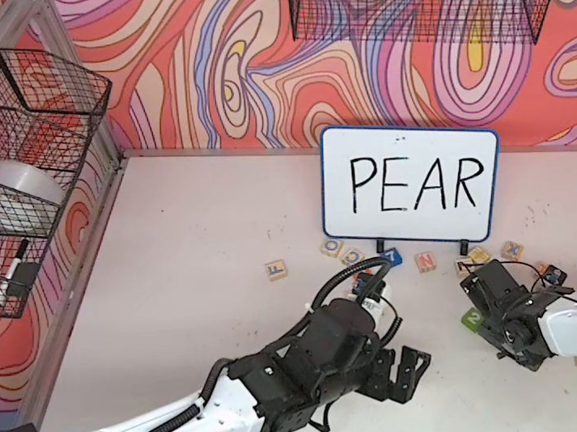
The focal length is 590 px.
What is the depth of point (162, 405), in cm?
52.7
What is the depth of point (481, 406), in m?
0.89
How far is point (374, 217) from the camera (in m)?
1.05
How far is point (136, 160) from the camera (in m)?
1.24
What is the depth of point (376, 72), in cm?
113.2
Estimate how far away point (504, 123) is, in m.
1.22
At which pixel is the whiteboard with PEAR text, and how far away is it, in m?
(396, 184), 1.024 m
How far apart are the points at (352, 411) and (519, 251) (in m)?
0.41
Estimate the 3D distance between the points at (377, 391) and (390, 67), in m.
0.63
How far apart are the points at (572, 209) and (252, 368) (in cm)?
75.3
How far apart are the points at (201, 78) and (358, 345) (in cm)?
70.4
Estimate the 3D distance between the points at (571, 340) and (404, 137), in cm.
46.3
